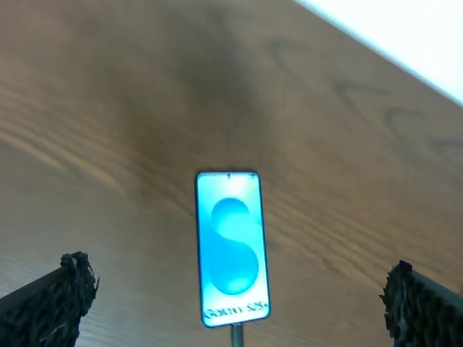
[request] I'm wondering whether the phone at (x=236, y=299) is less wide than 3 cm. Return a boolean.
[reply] False
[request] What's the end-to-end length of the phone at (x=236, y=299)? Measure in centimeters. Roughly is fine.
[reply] Probably 16 cm.
